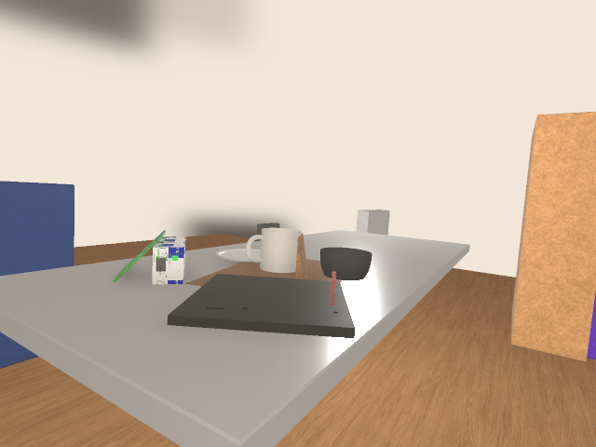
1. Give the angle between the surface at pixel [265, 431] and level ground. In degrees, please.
90
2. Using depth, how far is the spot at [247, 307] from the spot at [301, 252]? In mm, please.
214
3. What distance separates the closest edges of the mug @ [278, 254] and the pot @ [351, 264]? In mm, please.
44
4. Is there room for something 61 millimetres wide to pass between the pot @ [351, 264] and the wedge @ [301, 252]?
No
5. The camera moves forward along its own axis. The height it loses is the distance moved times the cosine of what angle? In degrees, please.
85
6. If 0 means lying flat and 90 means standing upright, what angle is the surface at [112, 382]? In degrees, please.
90
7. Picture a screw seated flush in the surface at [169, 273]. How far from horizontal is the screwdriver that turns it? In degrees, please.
0
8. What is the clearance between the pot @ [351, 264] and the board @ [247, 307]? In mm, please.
56
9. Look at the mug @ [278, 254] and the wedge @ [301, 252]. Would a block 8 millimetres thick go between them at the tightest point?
Yes
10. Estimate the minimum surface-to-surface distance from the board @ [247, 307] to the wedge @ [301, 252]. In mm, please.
7
